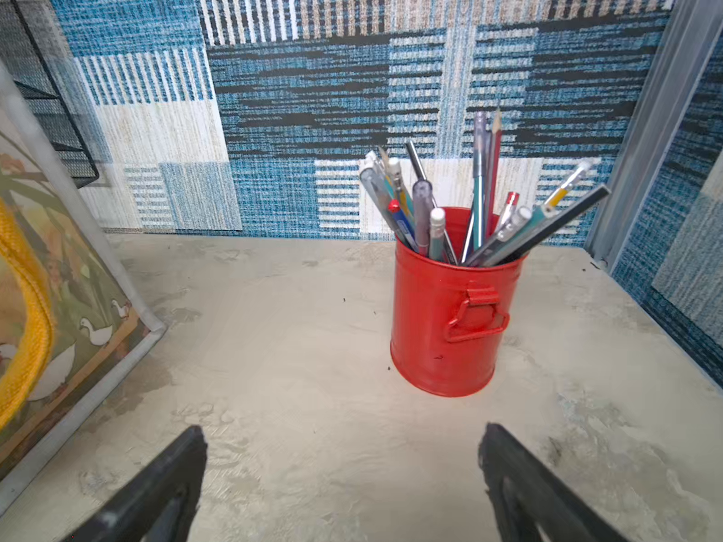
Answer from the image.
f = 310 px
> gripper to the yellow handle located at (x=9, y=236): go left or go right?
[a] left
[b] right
a
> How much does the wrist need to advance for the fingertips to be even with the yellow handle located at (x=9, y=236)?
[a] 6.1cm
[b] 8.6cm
b
